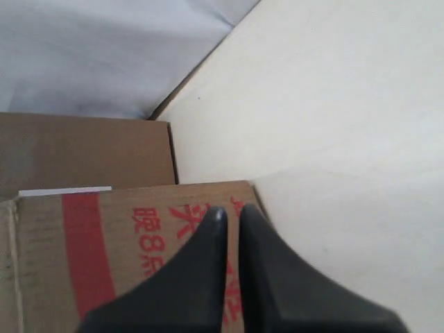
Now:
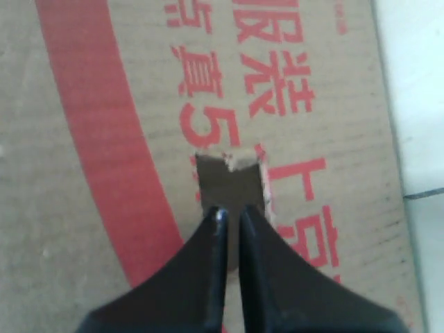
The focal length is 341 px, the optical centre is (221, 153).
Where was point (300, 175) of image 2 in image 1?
out of view
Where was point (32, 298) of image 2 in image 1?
out of view
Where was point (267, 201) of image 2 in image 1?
out of view
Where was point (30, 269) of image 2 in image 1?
out of view
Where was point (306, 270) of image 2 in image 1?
on the gripper
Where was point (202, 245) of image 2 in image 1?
on the gripper
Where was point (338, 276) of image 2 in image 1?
out of view
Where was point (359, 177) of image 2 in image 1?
out of view
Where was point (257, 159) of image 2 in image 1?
out of view
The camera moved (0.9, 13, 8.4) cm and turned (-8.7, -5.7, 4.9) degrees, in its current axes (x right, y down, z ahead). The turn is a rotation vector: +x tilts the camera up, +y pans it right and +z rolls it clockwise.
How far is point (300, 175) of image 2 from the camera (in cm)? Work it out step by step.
In image 1: out of view, so can't triangulate
Depth by eye ≈ 15.4 cm
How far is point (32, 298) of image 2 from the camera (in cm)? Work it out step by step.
In image 1: out of view, so can't triangulate
Depth by eye ≈ 10.4 cm
